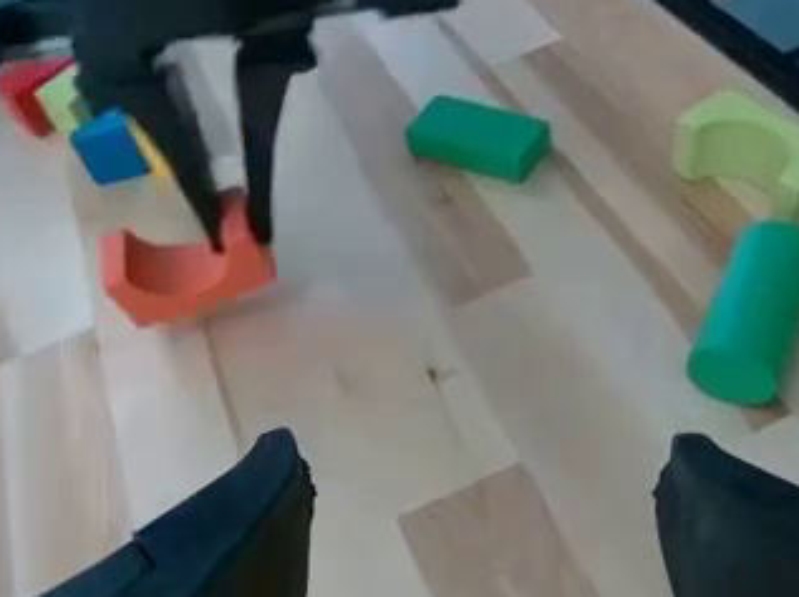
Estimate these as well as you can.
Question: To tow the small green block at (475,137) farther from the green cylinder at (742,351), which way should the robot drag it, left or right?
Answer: left

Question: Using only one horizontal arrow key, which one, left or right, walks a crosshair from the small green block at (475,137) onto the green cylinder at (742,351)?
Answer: right

